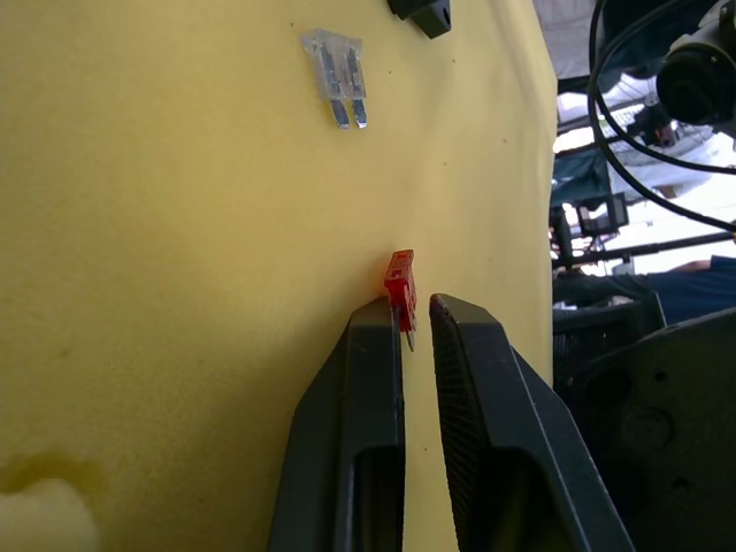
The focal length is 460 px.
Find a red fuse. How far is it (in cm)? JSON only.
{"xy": [400, 282], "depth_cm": 10.0}
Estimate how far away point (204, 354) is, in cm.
6.6
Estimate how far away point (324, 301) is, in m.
0.090
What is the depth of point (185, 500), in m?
0.061
